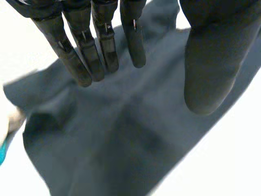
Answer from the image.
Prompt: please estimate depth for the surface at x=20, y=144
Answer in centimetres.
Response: Approx. 31.5 centimetres.

